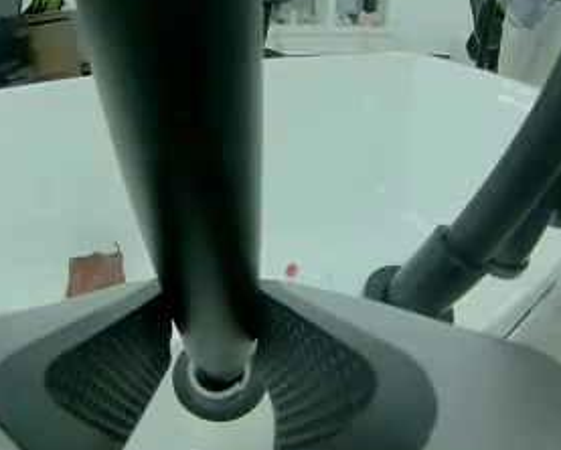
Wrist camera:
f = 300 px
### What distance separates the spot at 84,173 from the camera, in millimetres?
I'd say 653 millimetres.

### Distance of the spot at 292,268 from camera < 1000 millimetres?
Yes.

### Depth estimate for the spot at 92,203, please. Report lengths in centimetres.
Roughly 69.1 centimetres.

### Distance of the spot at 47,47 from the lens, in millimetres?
That's 1751 millimetres.

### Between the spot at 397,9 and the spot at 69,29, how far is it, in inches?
About 141.9 inches, straight-line.

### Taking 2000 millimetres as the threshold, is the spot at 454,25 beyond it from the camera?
Yes.

